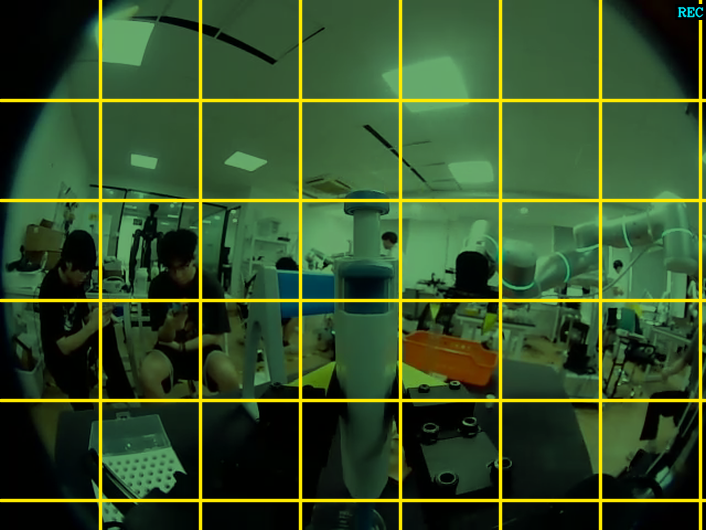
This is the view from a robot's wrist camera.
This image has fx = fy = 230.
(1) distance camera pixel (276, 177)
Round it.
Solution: 13 feet
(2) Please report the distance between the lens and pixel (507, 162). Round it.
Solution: 8 feet
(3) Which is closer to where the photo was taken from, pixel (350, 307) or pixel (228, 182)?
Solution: Pixel (350, 307)
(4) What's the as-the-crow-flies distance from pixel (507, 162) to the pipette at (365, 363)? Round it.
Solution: 11 feet
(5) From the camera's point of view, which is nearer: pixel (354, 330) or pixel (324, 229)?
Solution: Pixel (354, 330)
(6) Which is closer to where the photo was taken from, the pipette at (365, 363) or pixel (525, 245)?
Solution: The pipette at (365, 363)
